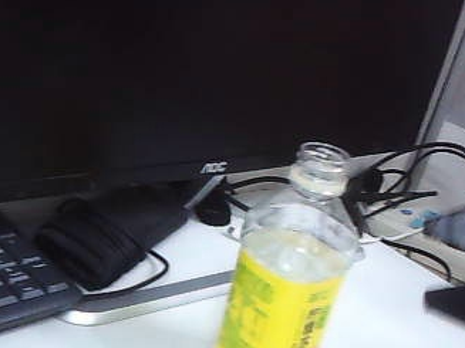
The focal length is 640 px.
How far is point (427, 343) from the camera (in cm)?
51.6
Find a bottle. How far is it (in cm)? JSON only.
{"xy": [300, 237], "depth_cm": 35.0}
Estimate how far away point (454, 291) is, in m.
0.30
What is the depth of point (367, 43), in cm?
53.2
